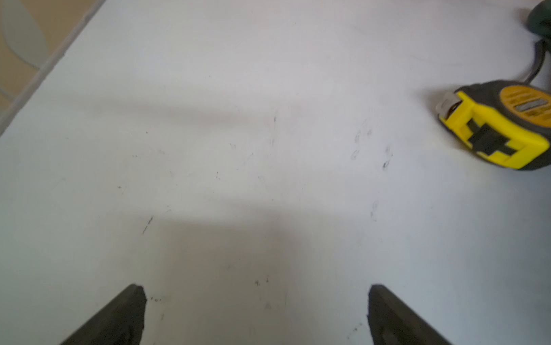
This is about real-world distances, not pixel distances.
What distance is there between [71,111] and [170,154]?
0.104 metres

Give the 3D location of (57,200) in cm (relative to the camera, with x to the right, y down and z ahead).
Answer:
(-15.6, 1.9, 15.1)

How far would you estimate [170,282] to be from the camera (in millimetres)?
136

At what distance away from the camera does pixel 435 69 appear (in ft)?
0.807

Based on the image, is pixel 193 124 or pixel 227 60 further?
pixel 227 60

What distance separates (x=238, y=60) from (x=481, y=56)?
0.260 meters

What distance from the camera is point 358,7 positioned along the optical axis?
292mm

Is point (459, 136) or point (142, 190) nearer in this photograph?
point (142, 190)

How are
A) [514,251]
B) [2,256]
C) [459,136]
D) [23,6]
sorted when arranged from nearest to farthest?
[2,256] → [514,251] → [459,136] → [23,6]

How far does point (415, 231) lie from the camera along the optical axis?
16.5 cm

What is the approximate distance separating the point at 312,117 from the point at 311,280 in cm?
12.3

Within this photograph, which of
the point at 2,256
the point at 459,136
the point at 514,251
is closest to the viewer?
the point at 2,256

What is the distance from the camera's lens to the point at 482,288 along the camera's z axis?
15.3 cm

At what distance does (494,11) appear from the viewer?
1.013 ft

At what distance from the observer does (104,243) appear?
0.141 m

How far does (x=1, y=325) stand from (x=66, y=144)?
0.381 ft

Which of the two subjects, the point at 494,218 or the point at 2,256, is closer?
the point at 2,256

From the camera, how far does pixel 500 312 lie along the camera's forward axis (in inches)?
5.84

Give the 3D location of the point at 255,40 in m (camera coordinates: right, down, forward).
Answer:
(-0.023, -0.135, 0.247)

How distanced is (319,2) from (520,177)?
265 mm

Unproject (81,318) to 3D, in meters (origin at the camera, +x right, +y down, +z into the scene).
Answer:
(-0.111, 0.078, 0.123)

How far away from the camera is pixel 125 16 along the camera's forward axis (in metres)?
0.252

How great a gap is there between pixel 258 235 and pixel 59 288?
0.124 meters
